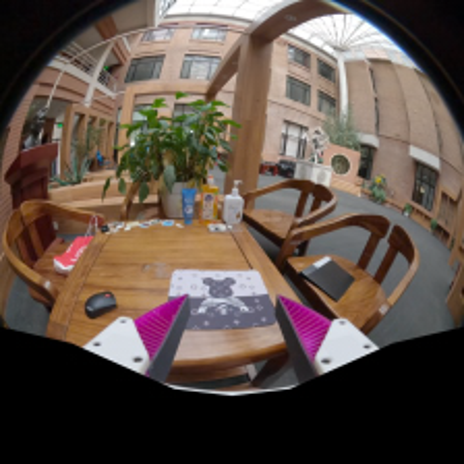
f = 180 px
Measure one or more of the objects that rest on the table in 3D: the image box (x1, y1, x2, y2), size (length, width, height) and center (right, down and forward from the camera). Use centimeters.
- black computer mouse: [85, 292, 116, 319]; [9.1, 4.8, 3.3]; [-30.9, 17.3, 31.1] cm

